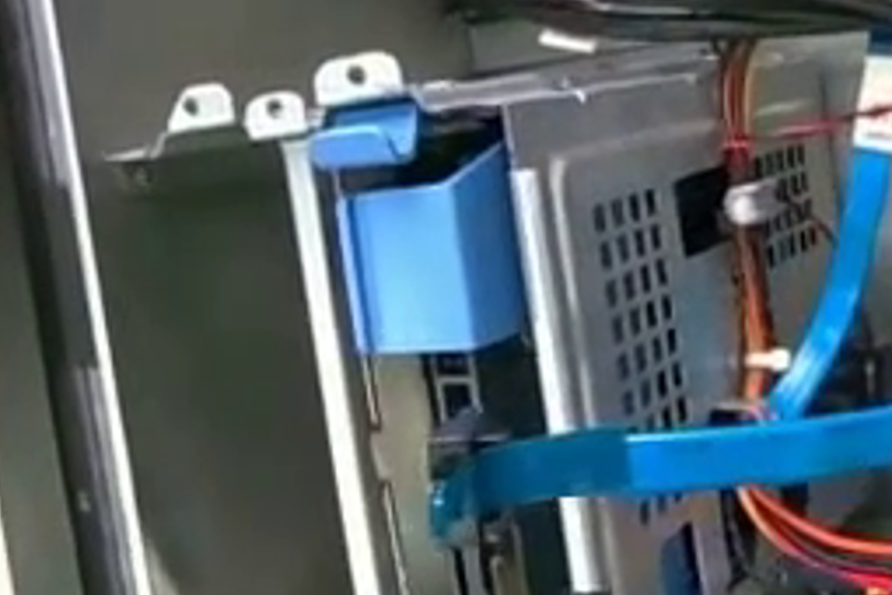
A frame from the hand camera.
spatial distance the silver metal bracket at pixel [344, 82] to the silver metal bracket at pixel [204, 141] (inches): 1.6
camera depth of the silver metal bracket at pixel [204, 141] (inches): 9.6
